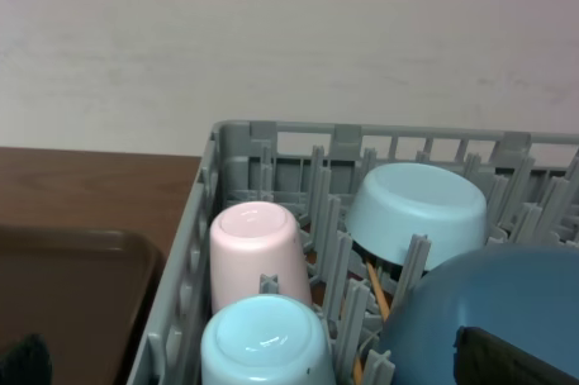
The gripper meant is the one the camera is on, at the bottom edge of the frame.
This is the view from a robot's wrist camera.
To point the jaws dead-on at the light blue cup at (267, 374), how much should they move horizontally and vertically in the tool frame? Go 0.4 in right and 2.2 in down.
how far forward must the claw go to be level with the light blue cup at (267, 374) Estimated 2.1 in.
